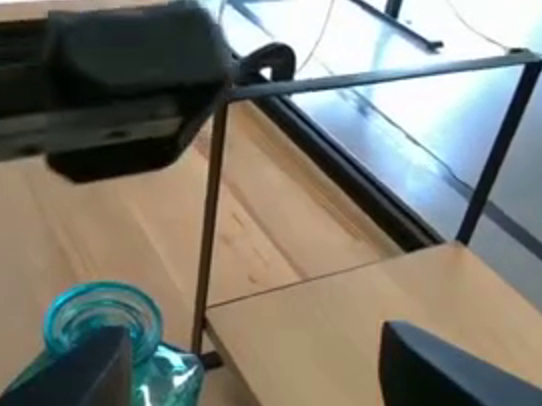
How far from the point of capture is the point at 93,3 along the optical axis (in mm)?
818

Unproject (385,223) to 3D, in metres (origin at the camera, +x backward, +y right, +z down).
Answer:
(-0.539, 0.090, 0.017)

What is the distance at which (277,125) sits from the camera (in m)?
0.655

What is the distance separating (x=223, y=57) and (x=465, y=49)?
3394 millimetres

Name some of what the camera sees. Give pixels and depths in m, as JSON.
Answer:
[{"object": "shelf", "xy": [325, 351], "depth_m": 0.363}]

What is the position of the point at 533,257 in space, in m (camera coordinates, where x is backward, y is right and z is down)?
(-2.006, 0.764, 0.163)

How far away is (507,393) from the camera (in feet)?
0.261

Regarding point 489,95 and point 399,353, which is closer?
point 399,353

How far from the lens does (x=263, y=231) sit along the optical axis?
51.5cm

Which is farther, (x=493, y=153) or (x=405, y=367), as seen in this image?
(x=493, y=153)

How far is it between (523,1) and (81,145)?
4.371 meters

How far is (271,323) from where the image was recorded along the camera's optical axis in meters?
0.372

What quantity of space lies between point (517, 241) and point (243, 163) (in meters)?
1.666

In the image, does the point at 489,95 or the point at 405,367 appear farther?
the point at 489,95

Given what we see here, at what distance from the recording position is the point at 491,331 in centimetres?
39.8

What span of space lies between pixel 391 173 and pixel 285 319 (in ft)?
6.451

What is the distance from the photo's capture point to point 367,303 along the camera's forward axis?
0.401 meters

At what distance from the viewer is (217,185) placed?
0.315m
